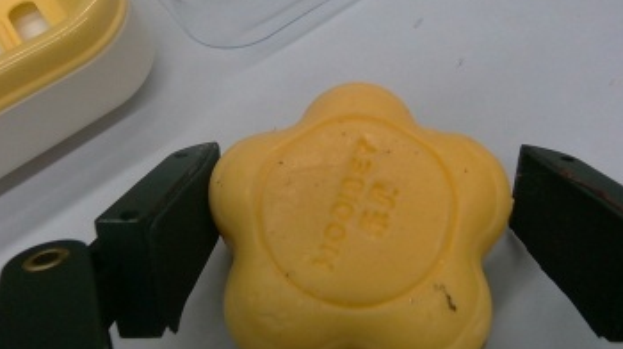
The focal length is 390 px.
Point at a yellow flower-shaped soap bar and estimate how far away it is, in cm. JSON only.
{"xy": [360, 202], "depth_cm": 7.3}
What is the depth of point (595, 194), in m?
0.068
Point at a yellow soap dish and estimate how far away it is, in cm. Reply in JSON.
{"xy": [48, 34], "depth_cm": 9.5}
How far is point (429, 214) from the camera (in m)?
0.073
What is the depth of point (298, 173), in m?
0.076
